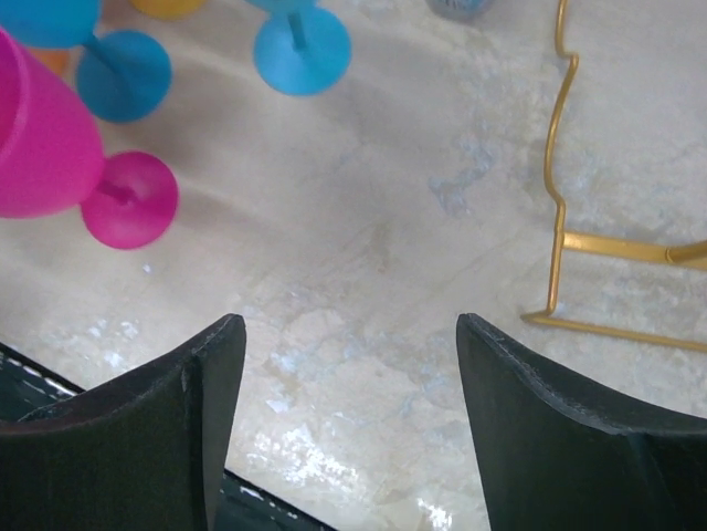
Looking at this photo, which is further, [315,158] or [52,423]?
[315,158]

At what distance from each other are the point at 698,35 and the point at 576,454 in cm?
42.6

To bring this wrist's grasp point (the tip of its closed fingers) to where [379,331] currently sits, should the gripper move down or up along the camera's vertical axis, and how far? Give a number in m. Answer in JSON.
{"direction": "down", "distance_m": 0.029}

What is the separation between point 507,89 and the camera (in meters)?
0.362

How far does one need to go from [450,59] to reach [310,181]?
0.467ft

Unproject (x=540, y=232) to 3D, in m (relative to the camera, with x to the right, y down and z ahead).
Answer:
(0.136, -0.024, 0.349)

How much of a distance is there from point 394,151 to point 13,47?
0.772 ft

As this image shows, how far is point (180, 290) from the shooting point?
0.350m

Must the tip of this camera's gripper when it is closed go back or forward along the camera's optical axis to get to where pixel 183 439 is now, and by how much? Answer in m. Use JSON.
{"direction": "back", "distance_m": 0.054}

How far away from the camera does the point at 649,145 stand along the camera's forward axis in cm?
35.4

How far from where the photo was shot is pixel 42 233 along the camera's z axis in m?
0.357

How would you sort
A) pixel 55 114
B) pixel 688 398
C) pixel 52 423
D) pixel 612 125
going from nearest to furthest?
pixel 52 423 → pixel 55 114 → pixel 688 398 → pixel 612 125

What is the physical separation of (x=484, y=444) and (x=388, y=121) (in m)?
0.287

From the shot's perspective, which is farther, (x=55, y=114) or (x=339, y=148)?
(x=339, y=148)

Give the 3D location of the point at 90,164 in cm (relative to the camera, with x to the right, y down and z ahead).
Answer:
(-13.6, -5.2, 24.8)

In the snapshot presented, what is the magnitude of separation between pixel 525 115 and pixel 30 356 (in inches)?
15.98

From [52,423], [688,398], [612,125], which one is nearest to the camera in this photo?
[52,423]

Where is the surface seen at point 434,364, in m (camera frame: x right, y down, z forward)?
(0.057, 0.070, 0.339)

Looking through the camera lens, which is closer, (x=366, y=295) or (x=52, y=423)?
(x=52, y=423)

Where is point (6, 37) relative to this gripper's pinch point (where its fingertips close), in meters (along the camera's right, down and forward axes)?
(-0.141, -0.111, 0.046)

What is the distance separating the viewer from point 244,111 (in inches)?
14.38

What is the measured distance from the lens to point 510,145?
35.7 cm

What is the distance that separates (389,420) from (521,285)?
0.442ft

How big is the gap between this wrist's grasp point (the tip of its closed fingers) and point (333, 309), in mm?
197

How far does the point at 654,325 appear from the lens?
33.8cm

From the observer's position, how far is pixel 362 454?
332 millimetres

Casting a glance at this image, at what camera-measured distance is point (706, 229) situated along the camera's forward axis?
34.6 centimetres
